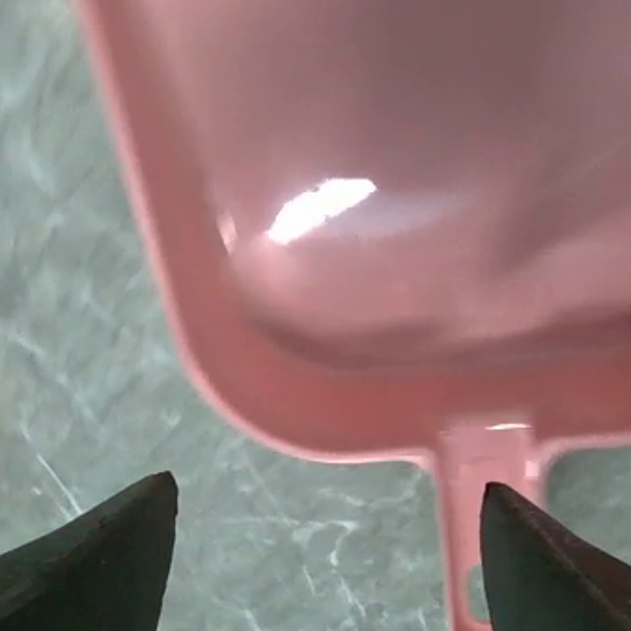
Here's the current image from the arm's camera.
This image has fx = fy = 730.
To set a sponge in the opposite half of the image from the pink dustpan, should the robot put it in the left or right half?

left

Suppose the left side of the image were blacked out. Would the pink dustpan be hidden?

no

